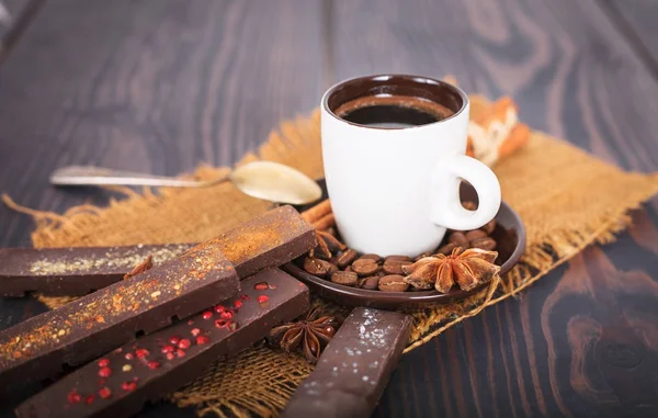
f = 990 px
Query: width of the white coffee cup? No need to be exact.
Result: 6cm.
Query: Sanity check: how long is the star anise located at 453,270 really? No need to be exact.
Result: 4cm.
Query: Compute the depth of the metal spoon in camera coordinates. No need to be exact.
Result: 48cm.
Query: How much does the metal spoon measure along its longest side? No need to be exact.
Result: 13cm.
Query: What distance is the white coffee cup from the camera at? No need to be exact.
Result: 39cm.
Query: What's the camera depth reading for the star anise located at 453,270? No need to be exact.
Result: 39cm.
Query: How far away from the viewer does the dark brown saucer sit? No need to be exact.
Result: 38cm.
